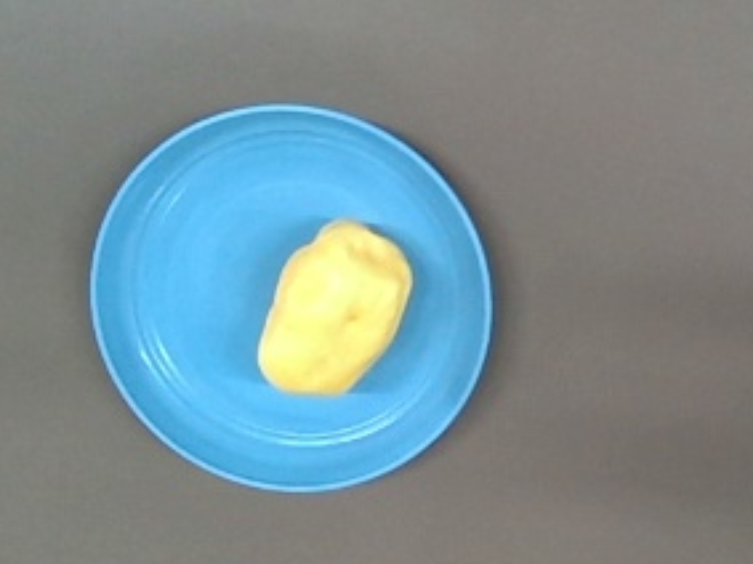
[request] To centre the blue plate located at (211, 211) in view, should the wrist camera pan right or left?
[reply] Left.
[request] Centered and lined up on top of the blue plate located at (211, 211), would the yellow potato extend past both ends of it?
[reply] No.
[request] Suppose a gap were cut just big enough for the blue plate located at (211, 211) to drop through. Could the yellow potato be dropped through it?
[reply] Yes.
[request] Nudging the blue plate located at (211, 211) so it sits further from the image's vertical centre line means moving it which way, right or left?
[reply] Left.
